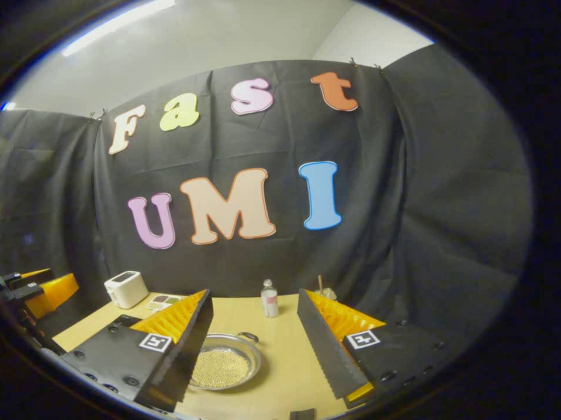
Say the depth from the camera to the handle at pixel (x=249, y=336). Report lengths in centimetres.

47.1 cm

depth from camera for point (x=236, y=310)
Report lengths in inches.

27.1 in

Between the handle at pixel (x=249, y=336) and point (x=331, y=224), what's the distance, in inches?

22.9 in

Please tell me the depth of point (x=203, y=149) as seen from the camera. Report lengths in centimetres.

71.1 cm

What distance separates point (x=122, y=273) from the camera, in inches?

27.1 in

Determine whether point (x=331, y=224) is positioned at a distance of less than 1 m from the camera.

yes

